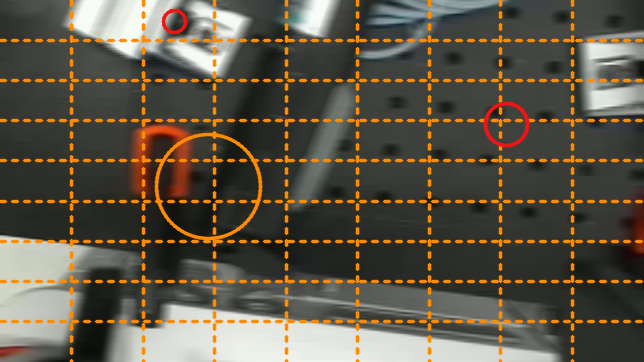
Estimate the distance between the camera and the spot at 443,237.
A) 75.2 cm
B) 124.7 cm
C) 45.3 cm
C
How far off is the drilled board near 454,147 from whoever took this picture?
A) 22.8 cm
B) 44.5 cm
B
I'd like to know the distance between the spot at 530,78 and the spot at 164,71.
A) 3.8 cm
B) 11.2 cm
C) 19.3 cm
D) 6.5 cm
C
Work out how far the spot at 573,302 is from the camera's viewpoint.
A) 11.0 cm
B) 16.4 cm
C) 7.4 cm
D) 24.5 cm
B
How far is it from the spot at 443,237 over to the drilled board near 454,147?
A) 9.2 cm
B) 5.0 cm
B
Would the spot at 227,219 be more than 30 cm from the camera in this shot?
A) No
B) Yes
B
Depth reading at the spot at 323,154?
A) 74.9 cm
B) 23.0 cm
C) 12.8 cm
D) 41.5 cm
D
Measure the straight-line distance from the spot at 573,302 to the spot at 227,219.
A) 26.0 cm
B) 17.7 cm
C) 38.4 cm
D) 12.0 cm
A
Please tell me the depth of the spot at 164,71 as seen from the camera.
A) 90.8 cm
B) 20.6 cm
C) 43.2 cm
C
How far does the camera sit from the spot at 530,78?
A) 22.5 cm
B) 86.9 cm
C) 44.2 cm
C
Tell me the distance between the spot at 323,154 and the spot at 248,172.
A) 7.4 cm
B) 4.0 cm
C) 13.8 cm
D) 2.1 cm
B
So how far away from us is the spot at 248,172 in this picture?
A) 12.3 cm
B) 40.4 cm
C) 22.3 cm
B
